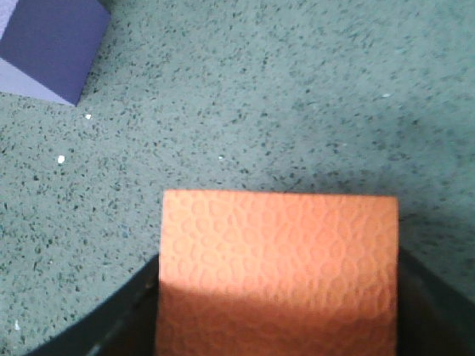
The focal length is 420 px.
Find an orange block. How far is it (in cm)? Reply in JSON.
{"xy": [278, 282], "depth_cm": 9.9}
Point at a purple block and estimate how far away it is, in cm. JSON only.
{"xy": [53, 23], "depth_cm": 20.2}
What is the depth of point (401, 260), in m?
0.101
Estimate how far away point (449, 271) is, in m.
0.182
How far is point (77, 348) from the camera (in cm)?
7.1
